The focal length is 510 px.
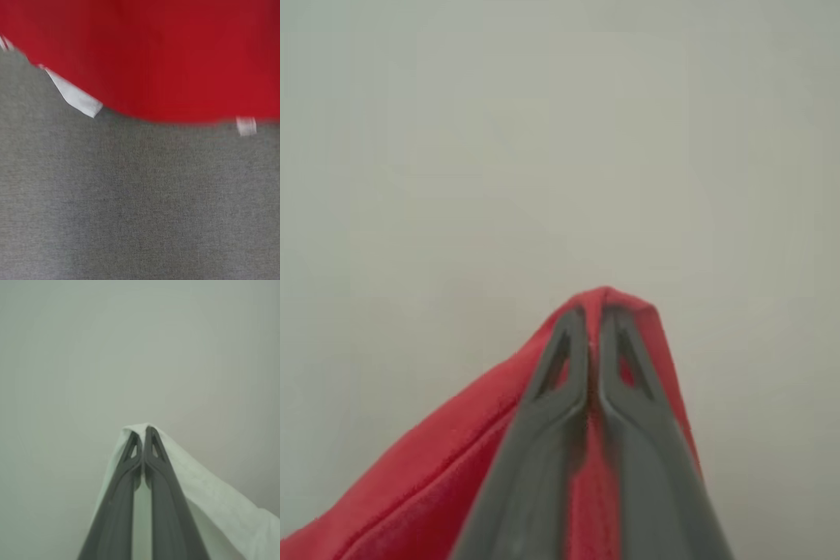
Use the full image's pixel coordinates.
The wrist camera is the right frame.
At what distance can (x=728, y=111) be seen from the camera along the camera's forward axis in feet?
1.229

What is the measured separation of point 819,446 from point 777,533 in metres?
0.103

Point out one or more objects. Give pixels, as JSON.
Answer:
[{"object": "garment", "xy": [388, 542]}]

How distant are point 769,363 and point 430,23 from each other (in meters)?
0.435

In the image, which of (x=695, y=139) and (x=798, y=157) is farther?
(x=695, y=139)

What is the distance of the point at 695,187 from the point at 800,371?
166mm

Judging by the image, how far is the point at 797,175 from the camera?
0.332 m

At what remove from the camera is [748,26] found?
367 millimetres

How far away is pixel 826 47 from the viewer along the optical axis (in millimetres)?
326

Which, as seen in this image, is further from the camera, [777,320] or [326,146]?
[326,146]

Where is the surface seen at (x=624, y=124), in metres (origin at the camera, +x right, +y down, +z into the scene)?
(0.056, -0.134, 0.440)

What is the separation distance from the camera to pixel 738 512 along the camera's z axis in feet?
1.424

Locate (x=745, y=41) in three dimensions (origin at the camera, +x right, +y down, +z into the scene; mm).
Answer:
(136, -177, 367)

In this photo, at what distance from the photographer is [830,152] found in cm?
31.2

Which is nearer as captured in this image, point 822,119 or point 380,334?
point 822,119

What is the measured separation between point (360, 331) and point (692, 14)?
0.497 meters

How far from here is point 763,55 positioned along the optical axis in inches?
14.05

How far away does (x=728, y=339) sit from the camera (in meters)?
0.396
